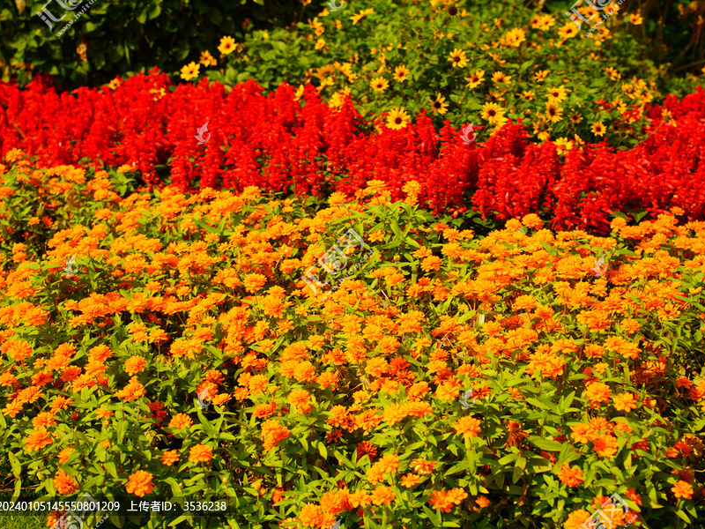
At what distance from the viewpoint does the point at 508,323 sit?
9.22 ft

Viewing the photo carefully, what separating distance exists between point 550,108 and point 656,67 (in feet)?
11.1

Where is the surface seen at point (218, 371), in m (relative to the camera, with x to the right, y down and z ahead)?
(-0.56, 0.44, 2.69)

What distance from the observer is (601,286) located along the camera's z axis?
9.36 ft

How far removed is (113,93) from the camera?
18.4ft

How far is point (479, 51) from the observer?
4.93 m

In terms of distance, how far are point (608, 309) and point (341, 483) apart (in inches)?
51.1

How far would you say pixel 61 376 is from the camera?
2.72 m

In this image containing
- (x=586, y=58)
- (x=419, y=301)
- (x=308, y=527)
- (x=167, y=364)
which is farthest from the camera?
(x=586, y=58)

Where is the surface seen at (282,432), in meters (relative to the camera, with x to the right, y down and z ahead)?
(-0.25, 0.61, 2.37)

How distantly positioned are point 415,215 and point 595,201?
1.05m

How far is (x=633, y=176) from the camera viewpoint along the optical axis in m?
3.92

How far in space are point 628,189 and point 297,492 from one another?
2.64 metres

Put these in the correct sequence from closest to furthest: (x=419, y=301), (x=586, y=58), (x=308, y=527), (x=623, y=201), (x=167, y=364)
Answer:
(x=308, y=527), (x=167, y=364), (x=419, y=301), (x=623, y=201), (x=586, y=58)

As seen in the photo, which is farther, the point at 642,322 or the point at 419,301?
the point at 419,301

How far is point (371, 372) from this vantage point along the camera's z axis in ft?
8.02

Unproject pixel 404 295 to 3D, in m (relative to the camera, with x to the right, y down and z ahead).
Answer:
(0.26, 0.15, 3.21)

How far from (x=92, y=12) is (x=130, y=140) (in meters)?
2.16

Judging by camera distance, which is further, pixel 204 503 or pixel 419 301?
pixel 419 301

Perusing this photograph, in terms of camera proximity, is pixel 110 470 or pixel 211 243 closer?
pixel 110 470

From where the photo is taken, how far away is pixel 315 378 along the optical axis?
2521mm

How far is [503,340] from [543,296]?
406 mm

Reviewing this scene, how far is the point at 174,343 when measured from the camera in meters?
2.68
